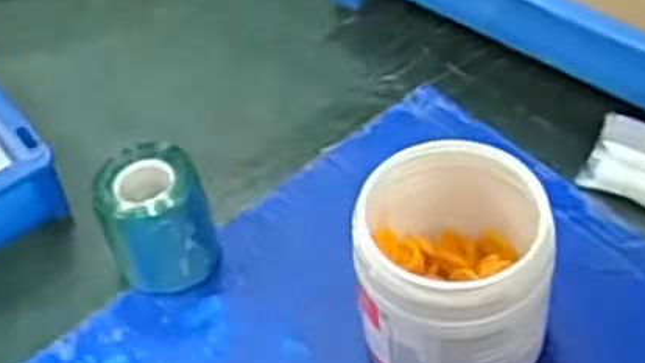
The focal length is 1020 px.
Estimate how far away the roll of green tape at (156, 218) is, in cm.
57.3
